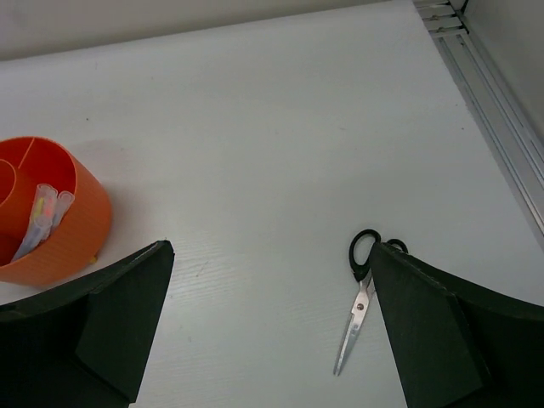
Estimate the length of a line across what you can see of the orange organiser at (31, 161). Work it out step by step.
Physical size ≈ 14.5 cm
Edges: (55, 143), (55, 280)
Size in the image = 280 - 143 = 137 px
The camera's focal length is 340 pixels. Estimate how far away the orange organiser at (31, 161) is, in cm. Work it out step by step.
Distance from the camera = focal length * physical size / size in the image = 340 * 14.5 / 137 = 36.0 cm
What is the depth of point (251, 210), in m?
0.41
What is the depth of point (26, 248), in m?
0.30
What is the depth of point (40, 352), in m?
0.07
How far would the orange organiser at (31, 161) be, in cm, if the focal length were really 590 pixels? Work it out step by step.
Distance from the camera = focal length * physical size / size in the image = 590 * 14.5 / 137 = 62.4 cm
